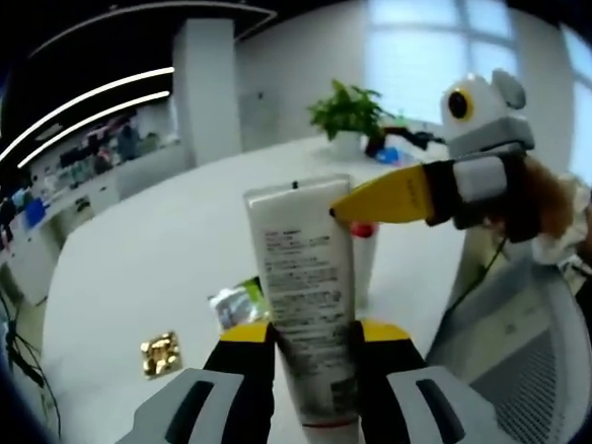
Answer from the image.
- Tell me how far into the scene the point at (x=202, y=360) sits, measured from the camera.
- ~8.2 inches
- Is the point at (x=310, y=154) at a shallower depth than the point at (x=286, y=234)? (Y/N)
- N
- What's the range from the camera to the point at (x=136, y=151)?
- ~107.1 inches
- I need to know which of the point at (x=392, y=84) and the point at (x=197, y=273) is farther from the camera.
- the point at (x=392, y=84)
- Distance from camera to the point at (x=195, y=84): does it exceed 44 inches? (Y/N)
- Y
